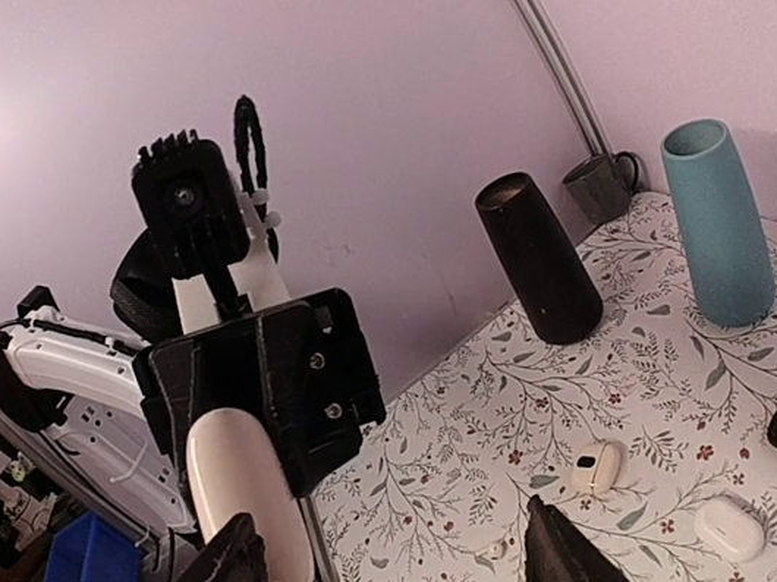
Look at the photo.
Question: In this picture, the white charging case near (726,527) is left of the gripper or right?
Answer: right

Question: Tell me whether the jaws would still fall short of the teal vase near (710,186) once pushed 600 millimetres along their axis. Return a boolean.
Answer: false

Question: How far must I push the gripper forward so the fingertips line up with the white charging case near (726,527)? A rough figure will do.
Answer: 12 centimetres

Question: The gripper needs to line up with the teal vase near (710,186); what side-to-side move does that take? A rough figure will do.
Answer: 29 centimetres right

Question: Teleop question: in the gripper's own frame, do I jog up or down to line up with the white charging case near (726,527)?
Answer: down

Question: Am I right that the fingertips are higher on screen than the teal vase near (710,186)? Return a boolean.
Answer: false

